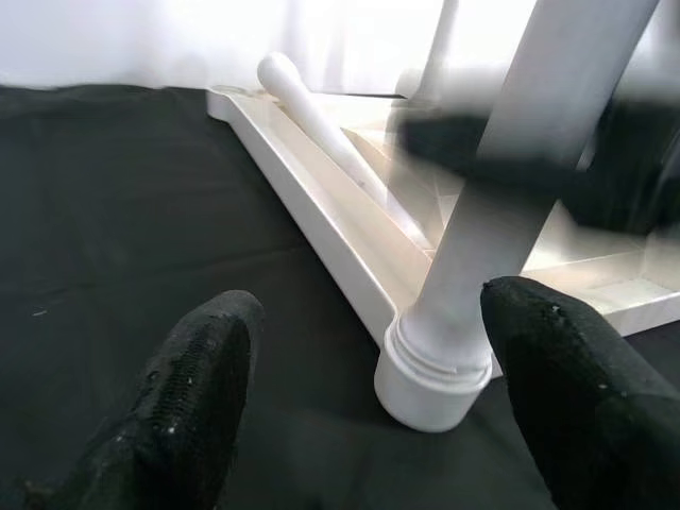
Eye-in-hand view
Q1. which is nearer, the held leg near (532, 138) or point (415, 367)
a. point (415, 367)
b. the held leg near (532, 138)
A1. b. the held leg near (532, 138)

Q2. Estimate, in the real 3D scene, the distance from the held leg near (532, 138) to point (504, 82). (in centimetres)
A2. 2.3 centimetres.

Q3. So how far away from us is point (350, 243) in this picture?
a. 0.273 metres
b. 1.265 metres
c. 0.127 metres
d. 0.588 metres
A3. a. 0.273 metres

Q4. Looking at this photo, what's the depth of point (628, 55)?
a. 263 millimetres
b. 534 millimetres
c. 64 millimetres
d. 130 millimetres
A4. d. 130 millimetres

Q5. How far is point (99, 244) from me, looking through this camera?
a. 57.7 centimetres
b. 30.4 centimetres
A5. b. 30.4 centimetres

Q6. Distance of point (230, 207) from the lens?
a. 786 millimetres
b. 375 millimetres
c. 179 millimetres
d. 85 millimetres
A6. b. 375 millimetres

